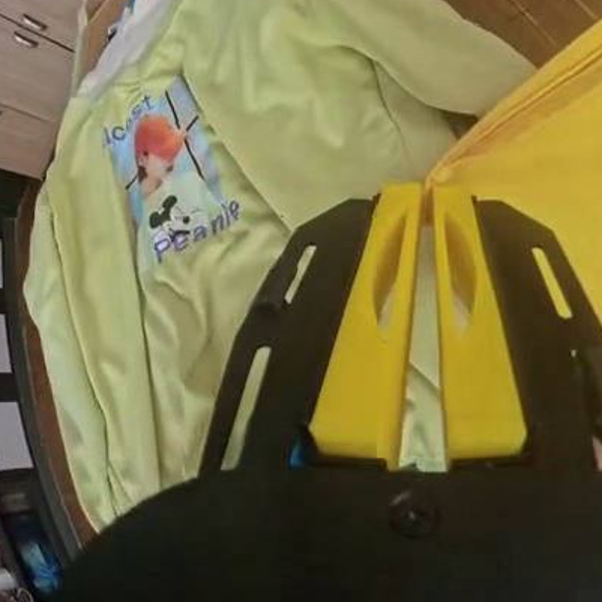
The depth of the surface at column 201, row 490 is 2.5 inches.
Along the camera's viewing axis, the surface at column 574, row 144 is 7.6 inches out.
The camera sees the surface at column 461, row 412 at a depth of 2.7 inches.
